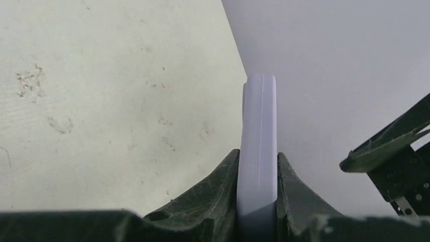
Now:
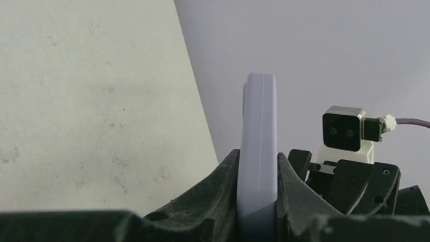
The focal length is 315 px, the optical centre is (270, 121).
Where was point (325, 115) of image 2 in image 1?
moved
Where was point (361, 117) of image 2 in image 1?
moved
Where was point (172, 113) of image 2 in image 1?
[211, 67]
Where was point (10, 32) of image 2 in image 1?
[45, 1]
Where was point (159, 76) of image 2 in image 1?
[195, 30]
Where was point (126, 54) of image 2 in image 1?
[160, 9]
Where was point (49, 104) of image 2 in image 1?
[92, 72]
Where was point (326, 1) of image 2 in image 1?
out of view
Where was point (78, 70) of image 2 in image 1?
[115, 33]
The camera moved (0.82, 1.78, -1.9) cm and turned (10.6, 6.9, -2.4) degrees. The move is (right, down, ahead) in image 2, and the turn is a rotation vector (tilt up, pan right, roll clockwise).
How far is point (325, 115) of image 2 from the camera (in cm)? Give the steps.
In image 1: it moved, so can't triangulate
Estimated depth ~ 33.3 cm
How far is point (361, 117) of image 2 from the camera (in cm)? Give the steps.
In image 1: it moved, so can't triangulate
Estimated depth ~ 31.8 cm
